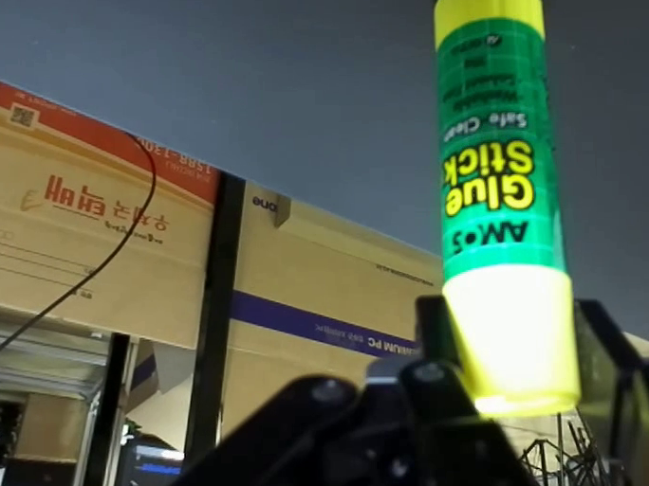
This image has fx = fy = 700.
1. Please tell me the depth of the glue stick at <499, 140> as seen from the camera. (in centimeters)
16.4 centimeters
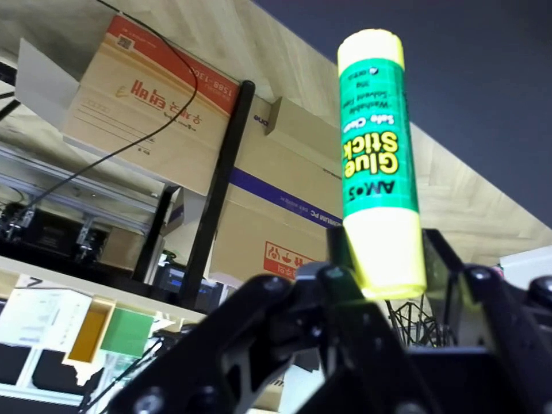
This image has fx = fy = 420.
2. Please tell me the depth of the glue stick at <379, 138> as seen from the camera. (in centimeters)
15.9 centimeters
